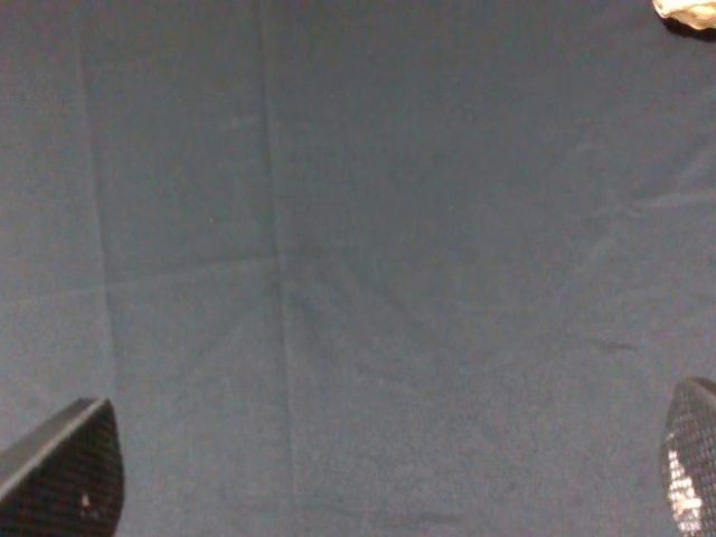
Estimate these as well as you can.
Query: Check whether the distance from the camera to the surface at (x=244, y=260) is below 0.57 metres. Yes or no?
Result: yes
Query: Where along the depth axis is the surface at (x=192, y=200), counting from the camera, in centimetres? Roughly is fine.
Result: 41
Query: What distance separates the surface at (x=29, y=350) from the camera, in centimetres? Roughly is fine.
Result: 36
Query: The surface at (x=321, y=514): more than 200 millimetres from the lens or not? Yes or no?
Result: yes
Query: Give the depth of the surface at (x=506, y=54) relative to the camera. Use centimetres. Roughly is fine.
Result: 47
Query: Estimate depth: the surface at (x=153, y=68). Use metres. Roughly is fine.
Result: 0.47
